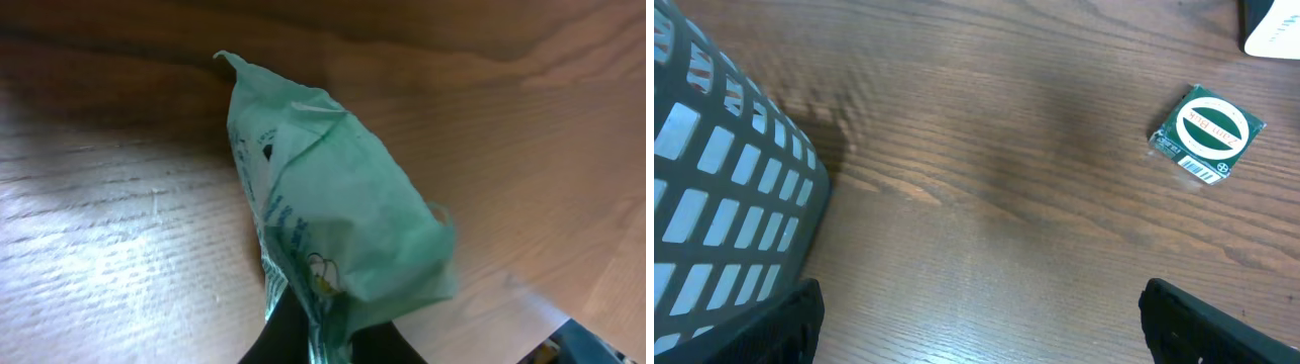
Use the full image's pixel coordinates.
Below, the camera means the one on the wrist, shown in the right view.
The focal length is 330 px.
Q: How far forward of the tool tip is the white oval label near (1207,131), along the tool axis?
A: Close to 19.5cm.
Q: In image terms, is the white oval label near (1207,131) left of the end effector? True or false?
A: False
